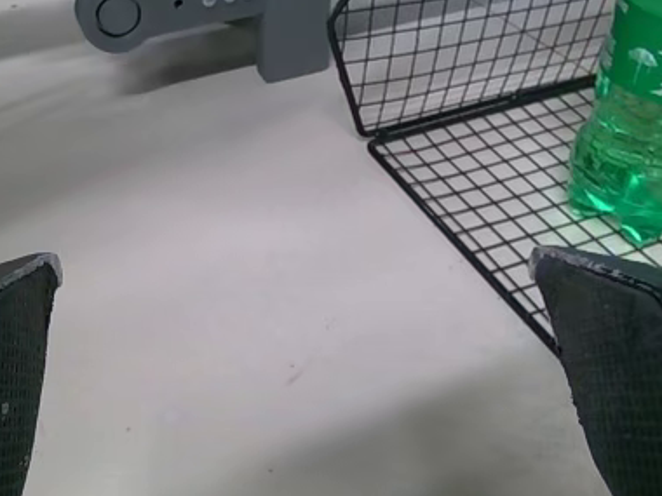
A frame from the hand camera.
Prompt: If I'm looking through this camera, how far away is the surface at (178, 70)?
Response: 41.6 centimeters

Prompt: In this image, which is closer: the surface at (60, 147) or the surface at (490, 274)?
Response: The surface at (490, 274)

Prompt: How far back is the surface at (297, 32) relative to the surface at (28, 326), as seen by the camera?
Response: 30.2 centimeters

